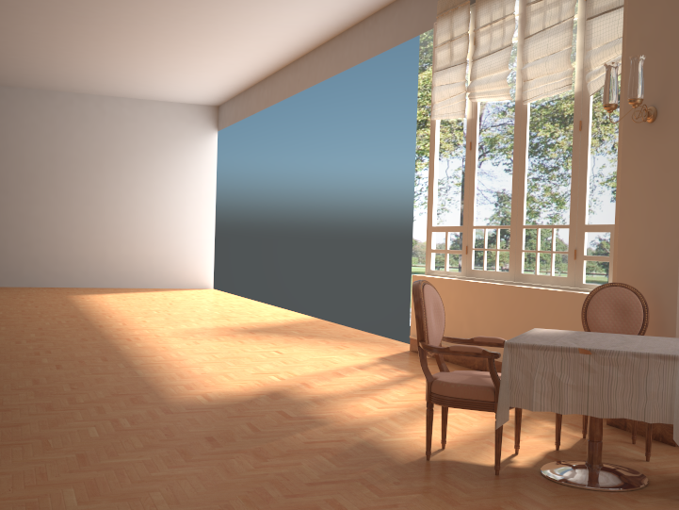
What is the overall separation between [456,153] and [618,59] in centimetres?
248

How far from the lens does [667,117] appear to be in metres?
4.92

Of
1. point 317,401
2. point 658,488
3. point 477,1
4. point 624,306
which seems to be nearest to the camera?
point 658,488

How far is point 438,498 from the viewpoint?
368 cm

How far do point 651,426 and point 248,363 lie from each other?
13.1 feet

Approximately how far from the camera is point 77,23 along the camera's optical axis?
11545 mm

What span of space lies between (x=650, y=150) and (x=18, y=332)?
7.10 m

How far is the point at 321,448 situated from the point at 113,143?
14.2 m

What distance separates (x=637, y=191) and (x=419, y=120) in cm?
1007

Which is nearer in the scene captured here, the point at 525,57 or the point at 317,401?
the point at 317,401

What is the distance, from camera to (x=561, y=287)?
6633mm

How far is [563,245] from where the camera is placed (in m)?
6.64

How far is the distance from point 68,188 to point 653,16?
1431cm

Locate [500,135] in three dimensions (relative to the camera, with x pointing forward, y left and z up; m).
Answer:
(7.55, -1.46, 1.08)

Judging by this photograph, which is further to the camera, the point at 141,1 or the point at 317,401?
the point at 141,1

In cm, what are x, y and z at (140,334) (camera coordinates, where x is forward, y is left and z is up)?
(951, 226, -90)

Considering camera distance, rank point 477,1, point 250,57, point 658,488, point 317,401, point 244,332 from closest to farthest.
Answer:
point 658,488 < point 317,401 < point 477,1 < point 244,332 < point 250,57

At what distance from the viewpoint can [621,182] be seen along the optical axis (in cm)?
528

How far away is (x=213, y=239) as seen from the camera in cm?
1838

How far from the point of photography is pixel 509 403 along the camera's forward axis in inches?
153

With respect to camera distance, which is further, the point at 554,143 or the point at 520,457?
the point at 554,143

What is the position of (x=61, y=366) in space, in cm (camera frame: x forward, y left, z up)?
(704, 234, -94)

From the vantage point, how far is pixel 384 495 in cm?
370
